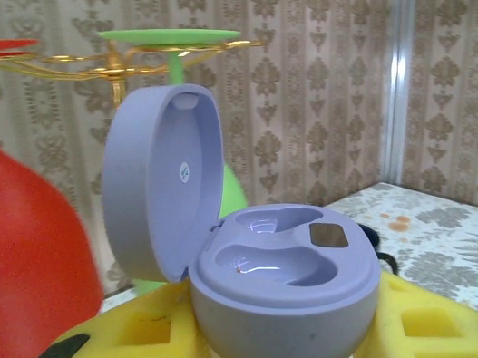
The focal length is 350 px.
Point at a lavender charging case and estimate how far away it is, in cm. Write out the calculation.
Position in the image: (263, 318)
Opposite edges: (109, 129), (354, 350)
Size in the image = sqrt((354 - 109)^2 + (350 - 129)^2) = 330 px
Actual size ≈ 5.8 cm
Distance from the camera = focal length * actual size / size in the image = 350 * 5.8 / 330 = 6.2 cm
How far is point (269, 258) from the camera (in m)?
0.077
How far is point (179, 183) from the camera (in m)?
0.085
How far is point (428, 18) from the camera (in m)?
0.840
